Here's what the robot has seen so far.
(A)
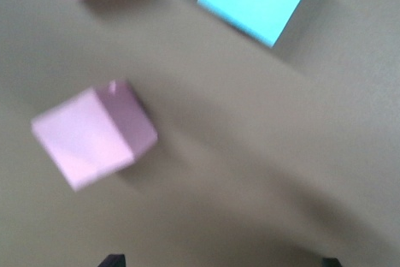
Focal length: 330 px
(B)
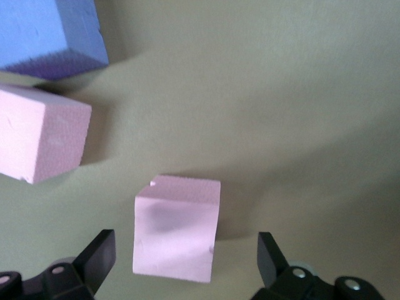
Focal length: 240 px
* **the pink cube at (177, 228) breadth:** 5.8 centimetres
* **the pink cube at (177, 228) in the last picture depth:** 16.8 centimetres
